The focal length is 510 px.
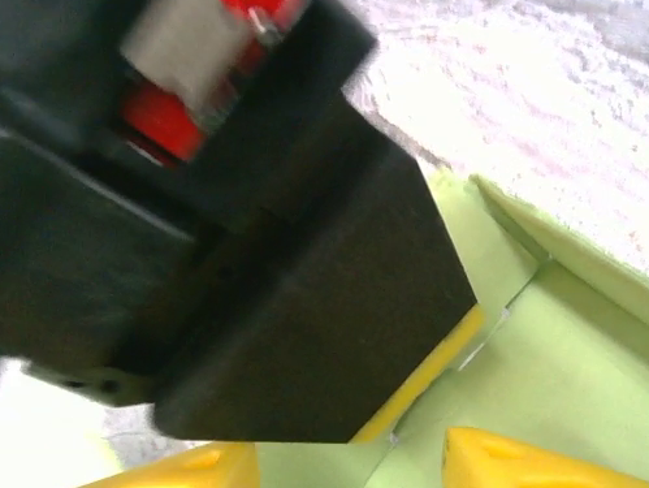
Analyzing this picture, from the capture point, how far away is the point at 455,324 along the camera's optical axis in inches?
3.46

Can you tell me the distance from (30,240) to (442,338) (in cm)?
6.6

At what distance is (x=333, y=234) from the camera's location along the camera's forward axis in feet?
0.238

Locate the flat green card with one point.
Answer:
[578,366]

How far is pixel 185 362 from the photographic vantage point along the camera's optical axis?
79 millimetres

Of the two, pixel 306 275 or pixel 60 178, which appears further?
pixel 306 275

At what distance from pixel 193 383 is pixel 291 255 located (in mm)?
24

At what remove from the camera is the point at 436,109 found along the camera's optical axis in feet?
1.125

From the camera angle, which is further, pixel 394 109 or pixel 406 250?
pixel 394 109

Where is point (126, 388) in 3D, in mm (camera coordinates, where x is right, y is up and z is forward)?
(-31, -23, 80)

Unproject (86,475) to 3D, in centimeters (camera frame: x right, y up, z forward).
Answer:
(-7.5, -7.3, 15.9)

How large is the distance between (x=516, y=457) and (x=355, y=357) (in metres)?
0.029

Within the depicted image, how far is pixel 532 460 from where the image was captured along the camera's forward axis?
2.90 inches

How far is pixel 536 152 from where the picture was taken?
29.9cm

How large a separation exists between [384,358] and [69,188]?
5.8 centimetres

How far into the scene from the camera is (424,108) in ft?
1.125

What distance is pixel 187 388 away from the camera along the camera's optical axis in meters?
0.076

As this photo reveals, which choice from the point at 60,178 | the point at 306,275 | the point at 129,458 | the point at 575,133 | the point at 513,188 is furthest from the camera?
the point at 575,133
